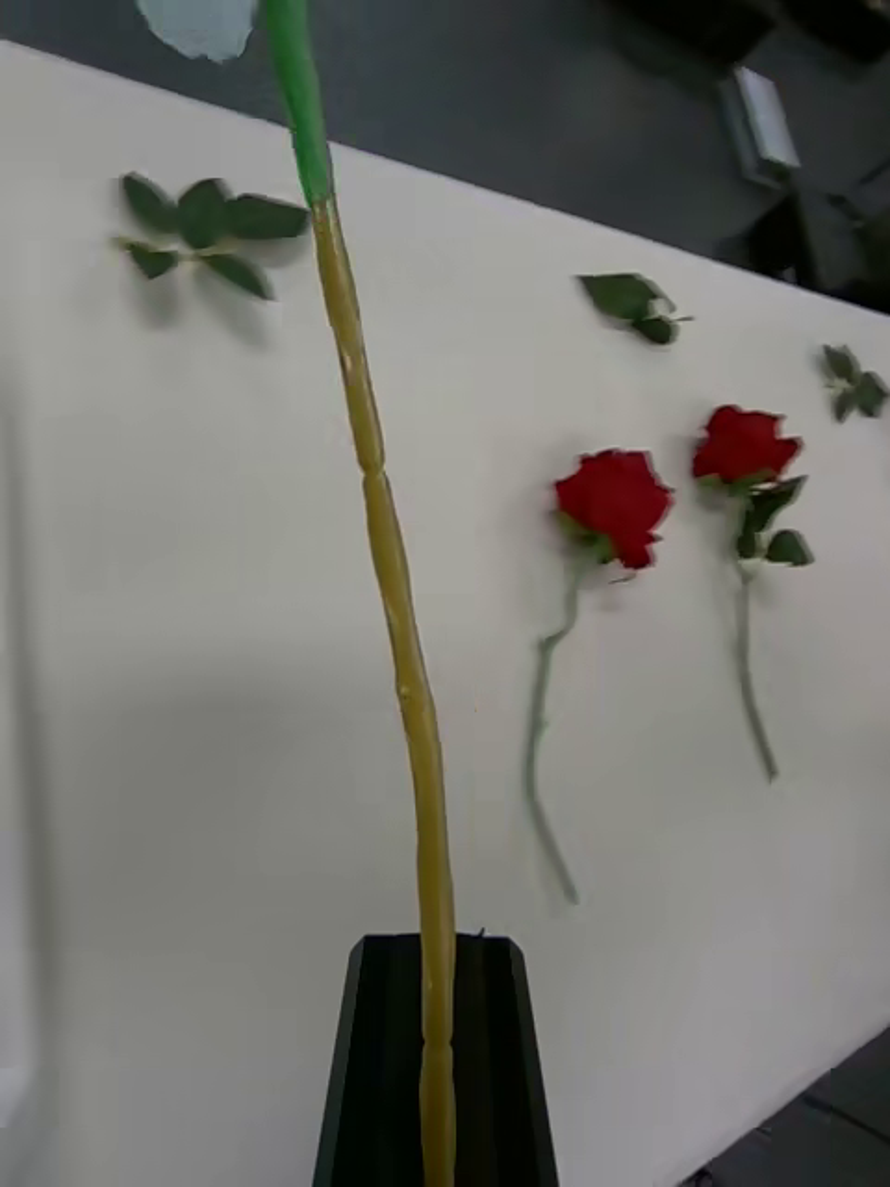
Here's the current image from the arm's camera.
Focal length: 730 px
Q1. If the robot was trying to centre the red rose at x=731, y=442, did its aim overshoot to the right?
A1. no

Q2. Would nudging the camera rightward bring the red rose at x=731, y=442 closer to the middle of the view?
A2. yes

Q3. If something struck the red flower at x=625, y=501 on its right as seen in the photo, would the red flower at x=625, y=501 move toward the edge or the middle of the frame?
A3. the middle

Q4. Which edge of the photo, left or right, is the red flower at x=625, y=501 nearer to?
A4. right

